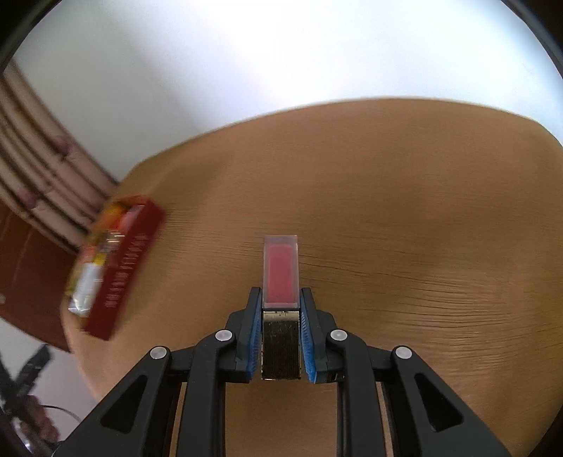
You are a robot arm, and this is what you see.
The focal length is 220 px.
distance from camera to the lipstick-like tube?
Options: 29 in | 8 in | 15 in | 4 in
4 in
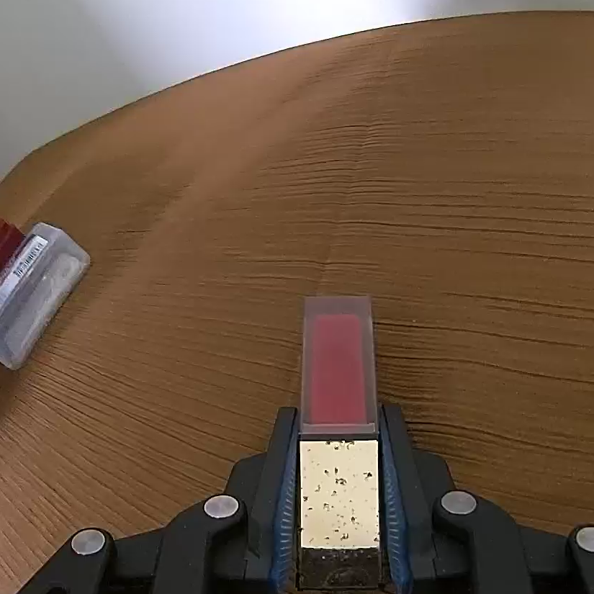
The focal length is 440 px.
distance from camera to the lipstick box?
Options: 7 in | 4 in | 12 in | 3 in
4 in
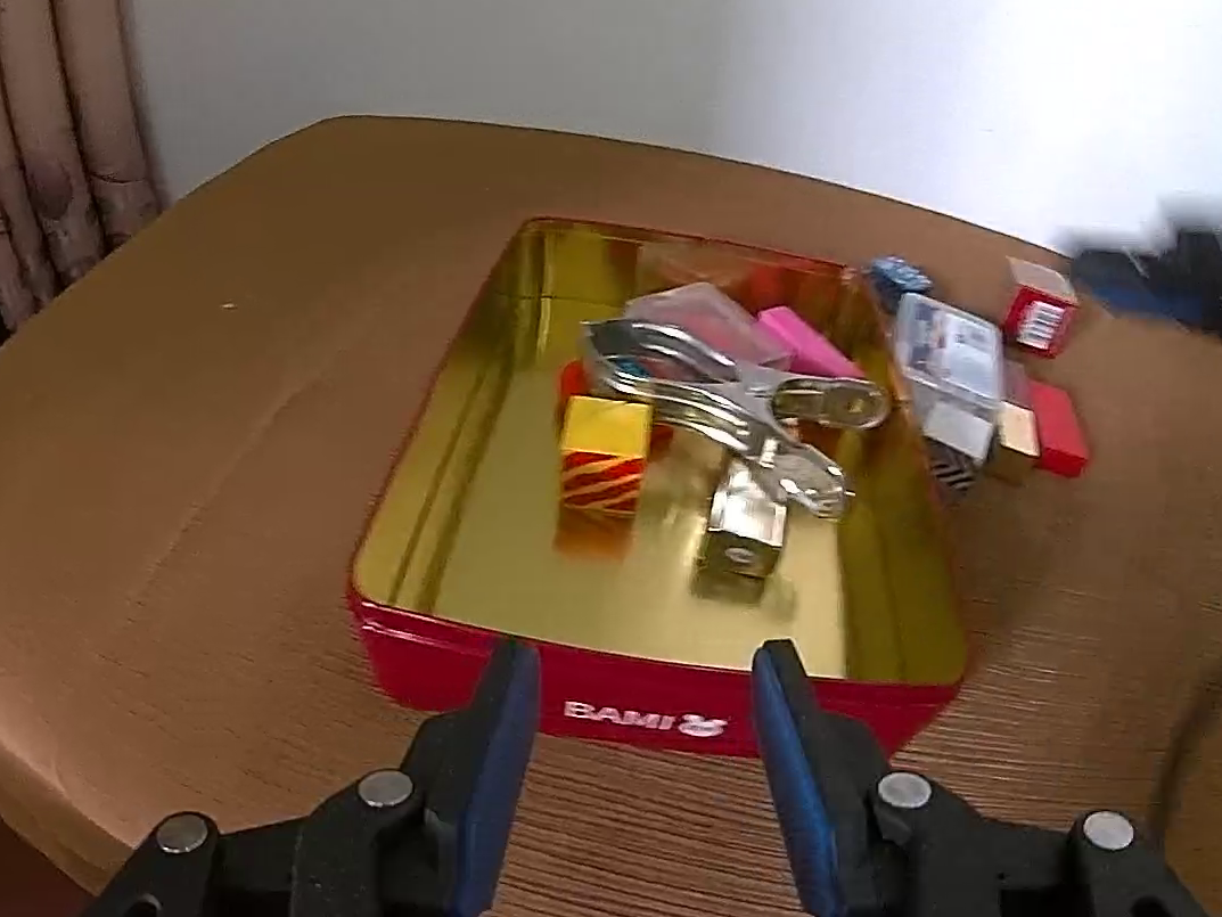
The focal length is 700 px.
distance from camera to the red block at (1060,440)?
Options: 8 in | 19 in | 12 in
12 in
